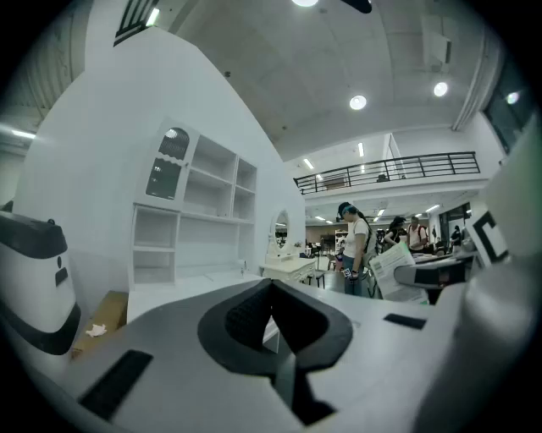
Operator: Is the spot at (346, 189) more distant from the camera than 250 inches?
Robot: No
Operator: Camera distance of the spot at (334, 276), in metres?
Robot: 3.651 metres
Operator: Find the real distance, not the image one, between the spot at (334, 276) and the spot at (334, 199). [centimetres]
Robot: 277.7 centimetres
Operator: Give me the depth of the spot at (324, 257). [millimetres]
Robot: 5532 millimetres
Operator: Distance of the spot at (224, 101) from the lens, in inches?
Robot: 51.9 inches
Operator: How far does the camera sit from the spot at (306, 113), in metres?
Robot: 3.956 metres
